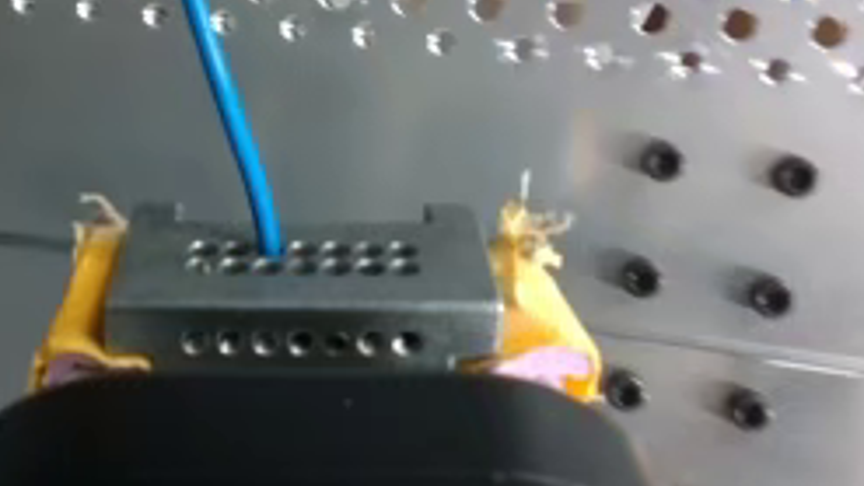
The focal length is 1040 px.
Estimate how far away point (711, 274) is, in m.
0.267
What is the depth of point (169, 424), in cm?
8.1
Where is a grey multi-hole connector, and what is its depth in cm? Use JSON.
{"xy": [376, 298], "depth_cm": 11.3}
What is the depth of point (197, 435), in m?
0.080
